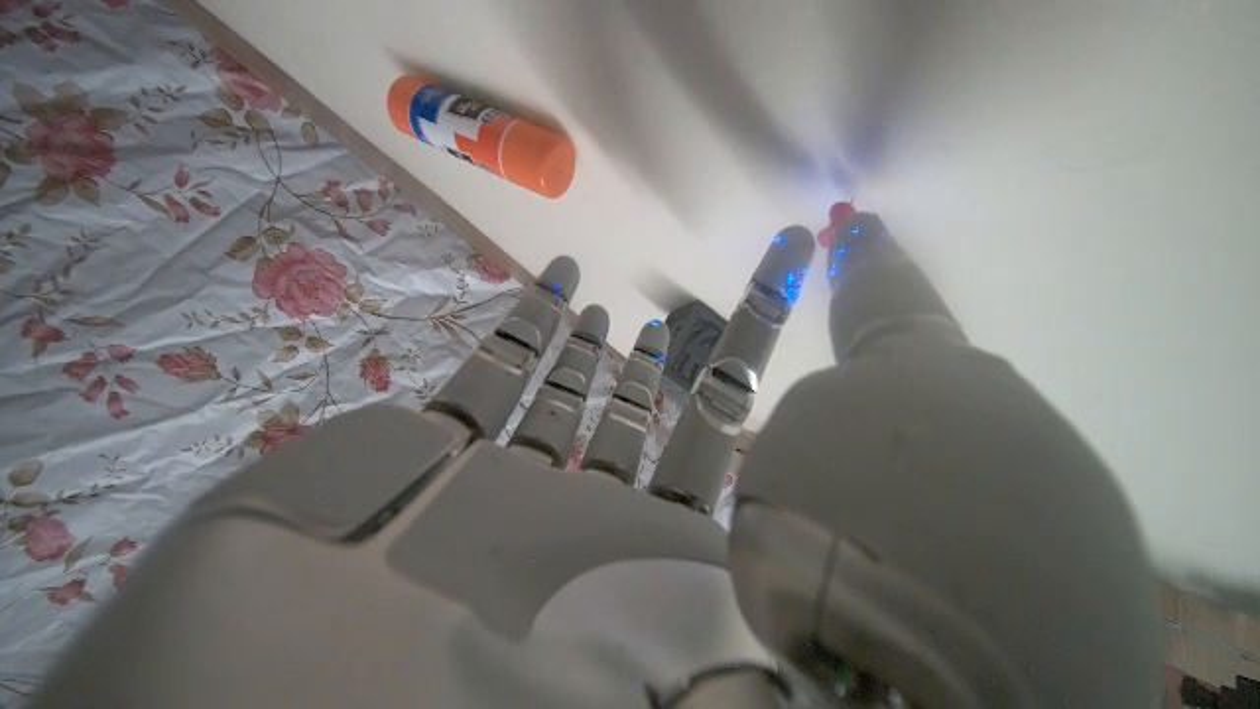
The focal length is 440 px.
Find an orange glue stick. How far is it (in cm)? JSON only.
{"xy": [483, 134], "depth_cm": 20.4}
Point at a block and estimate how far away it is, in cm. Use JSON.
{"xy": [690, 335], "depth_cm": 28.8}
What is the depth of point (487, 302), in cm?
60.3
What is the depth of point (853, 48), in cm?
10.9
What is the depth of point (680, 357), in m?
0.28
